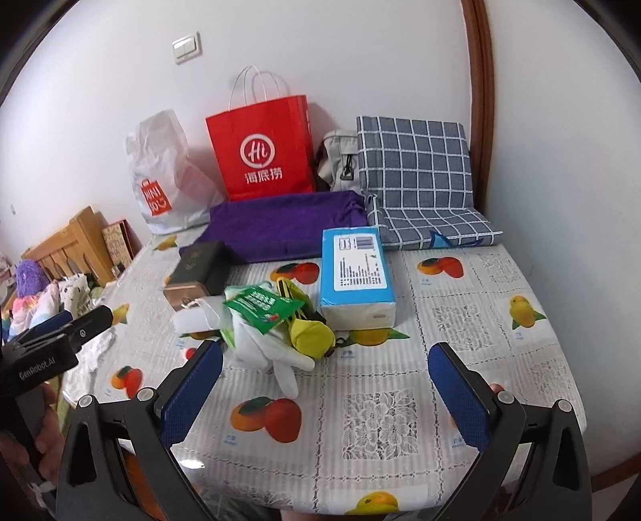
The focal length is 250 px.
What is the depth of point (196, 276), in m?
0.335
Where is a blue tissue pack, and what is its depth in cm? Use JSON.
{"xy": [355, 273], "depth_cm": 31.0}
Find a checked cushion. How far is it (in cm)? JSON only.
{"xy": [417, 176], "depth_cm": 48.2}
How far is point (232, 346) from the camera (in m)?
0.278
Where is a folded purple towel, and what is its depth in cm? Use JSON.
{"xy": [281, 225], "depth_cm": 52.9}
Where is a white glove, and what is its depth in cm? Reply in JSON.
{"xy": [277, 357], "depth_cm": 24.1}
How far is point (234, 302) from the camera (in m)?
0.296
